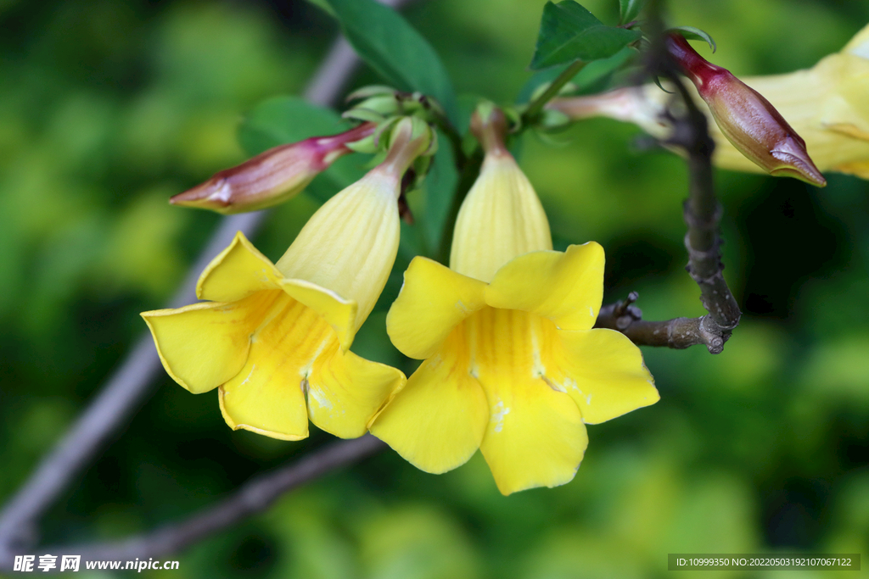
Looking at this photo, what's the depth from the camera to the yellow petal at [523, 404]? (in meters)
Estimated at 0.147m.
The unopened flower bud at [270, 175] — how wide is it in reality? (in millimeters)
That'd be about 10mm.
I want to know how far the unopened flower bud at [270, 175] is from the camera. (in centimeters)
The depth is 14.9cm.
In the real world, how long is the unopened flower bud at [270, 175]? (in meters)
around 0.041m
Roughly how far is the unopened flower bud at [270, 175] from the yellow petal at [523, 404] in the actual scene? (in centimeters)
It's about 6.4cm.
